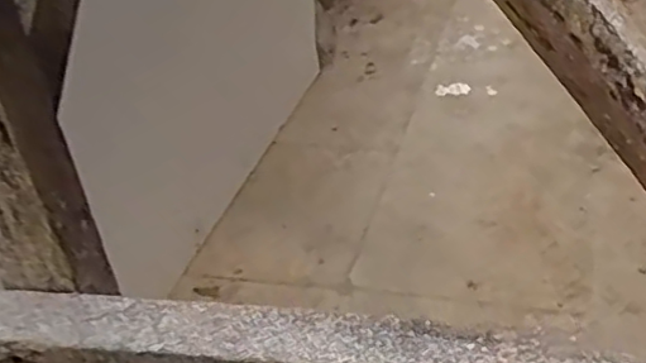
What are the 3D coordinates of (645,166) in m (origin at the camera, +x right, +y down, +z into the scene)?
(0.142, -0.007, 0.321)

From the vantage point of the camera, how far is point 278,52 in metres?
1.03

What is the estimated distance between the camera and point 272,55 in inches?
40.57

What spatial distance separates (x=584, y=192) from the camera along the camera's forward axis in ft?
3.38

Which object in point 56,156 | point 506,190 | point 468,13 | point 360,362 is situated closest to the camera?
point 360,362

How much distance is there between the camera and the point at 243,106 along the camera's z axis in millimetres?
1134

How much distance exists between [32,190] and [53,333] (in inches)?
3.67

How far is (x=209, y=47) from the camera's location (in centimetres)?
97.9

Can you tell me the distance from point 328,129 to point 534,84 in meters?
0.36

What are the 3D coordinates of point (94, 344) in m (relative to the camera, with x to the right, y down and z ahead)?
(-0.139, 0.100, 0.484)

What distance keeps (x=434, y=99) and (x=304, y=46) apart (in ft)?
1.06

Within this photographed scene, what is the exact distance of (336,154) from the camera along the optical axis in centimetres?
119.9

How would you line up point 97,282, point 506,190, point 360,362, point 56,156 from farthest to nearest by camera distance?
point 506,190 → point 97,282 → point 56,156 → point 360,362

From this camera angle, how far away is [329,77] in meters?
1.40

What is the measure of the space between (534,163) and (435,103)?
9.42 inches

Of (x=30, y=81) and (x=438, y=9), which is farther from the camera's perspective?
(x=438, y=9)

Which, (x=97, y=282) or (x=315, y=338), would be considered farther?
(x=97, y=282)

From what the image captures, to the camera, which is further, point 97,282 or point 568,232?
point 568,232

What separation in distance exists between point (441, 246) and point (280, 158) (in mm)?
319

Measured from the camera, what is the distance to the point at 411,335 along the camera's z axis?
446 mm

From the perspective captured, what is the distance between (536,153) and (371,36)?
1.653 feet

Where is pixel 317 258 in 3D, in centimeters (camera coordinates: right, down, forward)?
(-0.6, 10.3, 101.7)

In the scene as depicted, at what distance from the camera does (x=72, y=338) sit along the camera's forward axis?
19.45 inches
